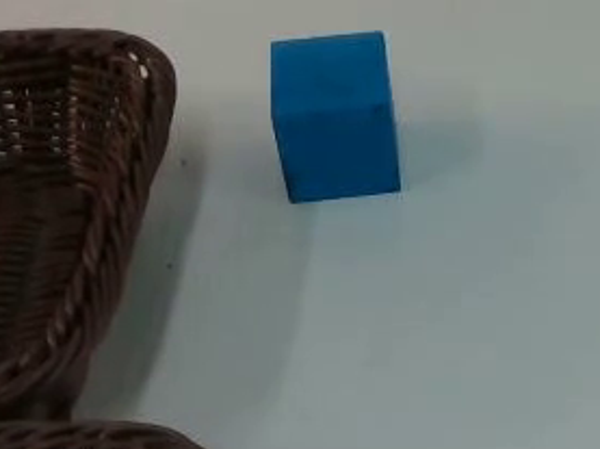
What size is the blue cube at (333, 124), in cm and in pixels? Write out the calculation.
Actual size ~ 6.6 cm
Endpoints: (324, 38), (342, 195)
Apparent size = sqrt((342 - 324)**2 + (195 - 38)**2) = 158 px
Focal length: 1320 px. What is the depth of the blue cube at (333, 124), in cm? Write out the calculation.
Distance from the camera = focal length * actual size / apparent size = 1320 * 6.6 / 158 = 55.1 cm
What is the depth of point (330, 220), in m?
0.567
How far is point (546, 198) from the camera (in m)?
0.568
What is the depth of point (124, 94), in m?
0.528
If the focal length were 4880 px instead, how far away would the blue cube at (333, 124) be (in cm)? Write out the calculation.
Distance from the camera = focal length * actual size / apparent size = 4880 * 6.6 / 158 = 203.8 cm
